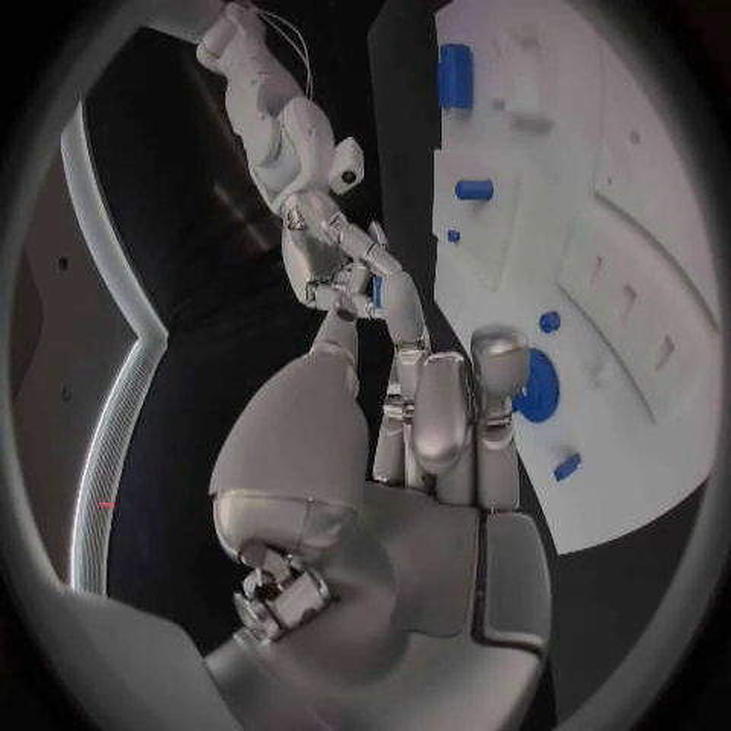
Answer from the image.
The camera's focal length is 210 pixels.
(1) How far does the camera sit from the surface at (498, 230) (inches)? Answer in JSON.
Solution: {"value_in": 6.4}
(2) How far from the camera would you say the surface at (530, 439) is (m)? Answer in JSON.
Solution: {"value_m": 0.183}
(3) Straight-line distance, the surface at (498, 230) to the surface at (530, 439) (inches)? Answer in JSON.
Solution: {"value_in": 7.0}
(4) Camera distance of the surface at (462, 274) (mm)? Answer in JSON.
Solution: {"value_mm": 264}
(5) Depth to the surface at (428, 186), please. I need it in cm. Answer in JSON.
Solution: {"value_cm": 29.2}
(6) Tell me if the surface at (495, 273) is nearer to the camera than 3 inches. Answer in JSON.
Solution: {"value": false}
